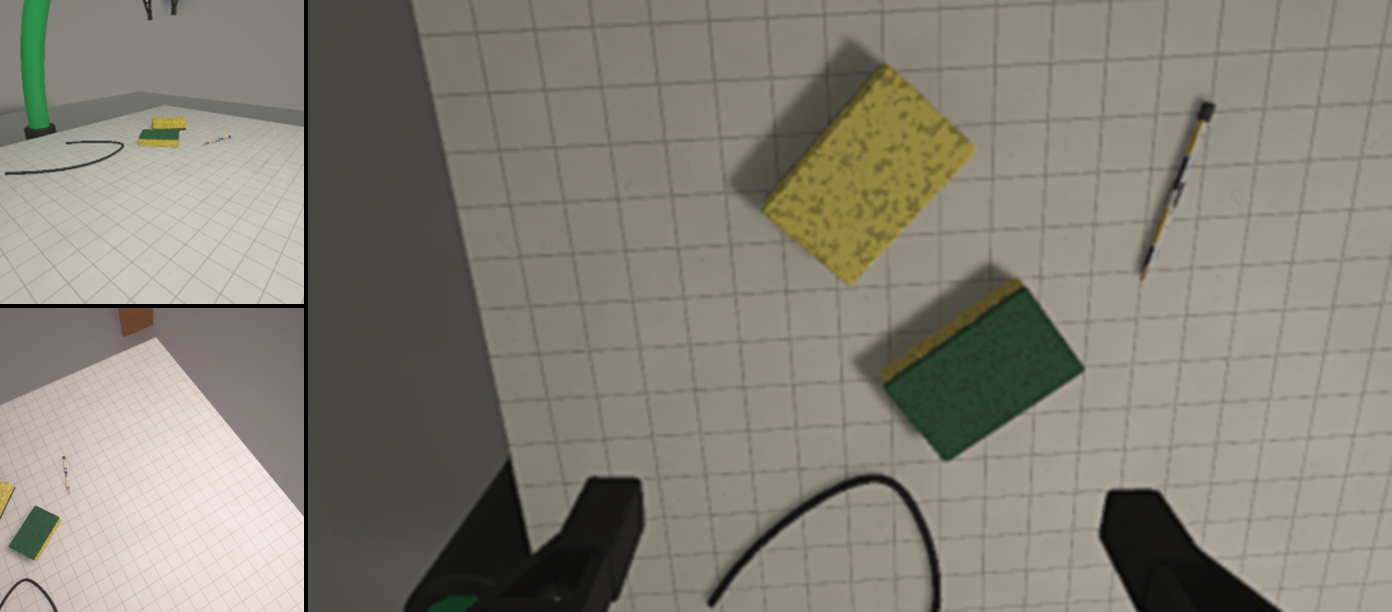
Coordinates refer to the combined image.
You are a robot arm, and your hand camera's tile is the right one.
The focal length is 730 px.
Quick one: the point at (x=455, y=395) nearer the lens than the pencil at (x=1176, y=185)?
no

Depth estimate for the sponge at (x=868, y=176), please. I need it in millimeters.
396 millimeters

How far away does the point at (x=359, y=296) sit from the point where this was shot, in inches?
47.1 inches

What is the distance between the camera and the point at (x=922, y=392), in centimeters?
44.3 centimeters

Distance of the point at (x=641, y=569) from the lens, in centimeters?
50.3 centimeters

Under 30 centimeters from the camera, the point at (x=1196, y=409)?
no

